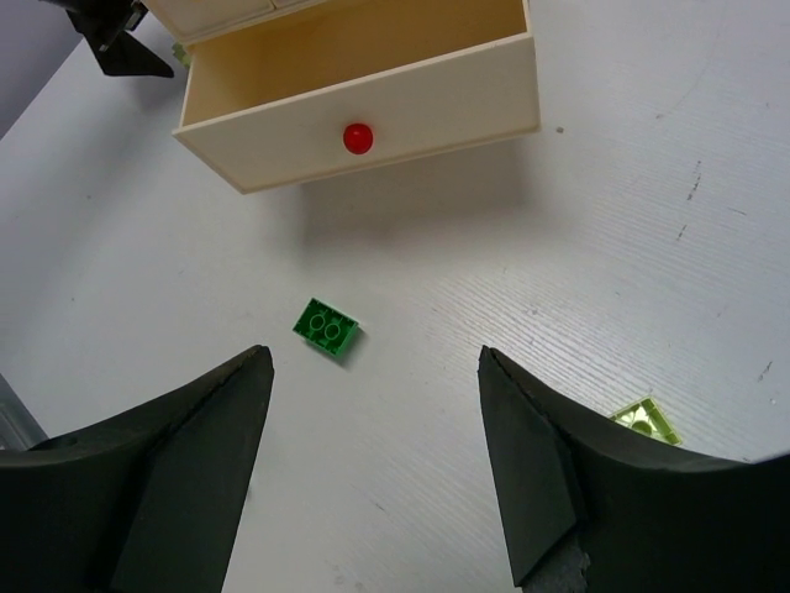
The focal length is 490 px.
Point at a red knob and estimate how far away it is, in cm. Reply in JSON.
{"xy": [358, 136], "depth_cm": 30.1}
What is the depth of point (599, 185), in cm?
36.9
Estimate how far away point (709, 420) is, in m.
0.29
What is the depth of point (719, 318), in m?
0.31
